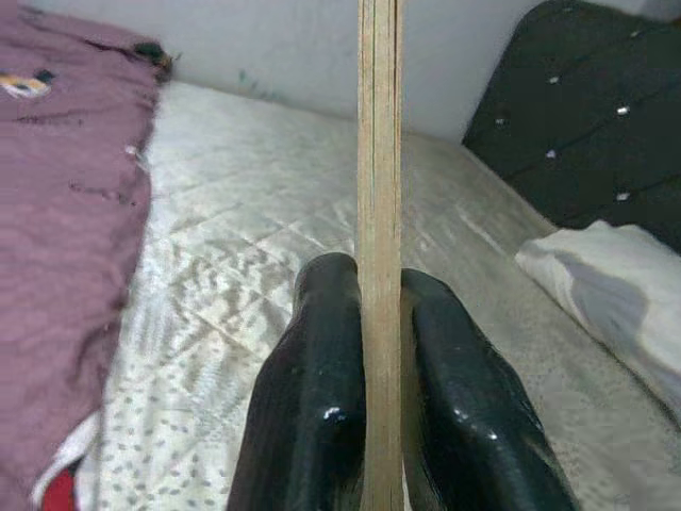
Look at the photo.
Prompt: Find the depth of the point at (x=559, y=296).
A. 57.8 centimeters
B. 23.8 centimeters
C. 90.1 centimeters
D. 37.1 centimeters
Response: C

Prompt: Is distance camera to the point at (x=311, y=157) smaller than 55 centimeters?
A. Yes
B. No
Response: B

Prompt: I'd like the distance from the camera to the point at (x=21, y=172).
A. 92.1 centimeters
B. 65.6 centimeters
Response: B

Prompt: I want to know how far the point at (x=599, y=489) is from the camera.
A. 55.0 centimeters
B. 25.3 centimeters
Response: A

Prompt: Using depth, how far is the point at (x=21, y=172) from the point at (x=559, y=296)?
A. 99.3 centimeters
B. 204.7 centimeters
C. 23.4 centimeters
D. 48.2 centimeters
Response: A

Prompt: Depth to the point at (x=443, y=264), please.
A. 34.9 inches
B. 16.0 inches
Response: A

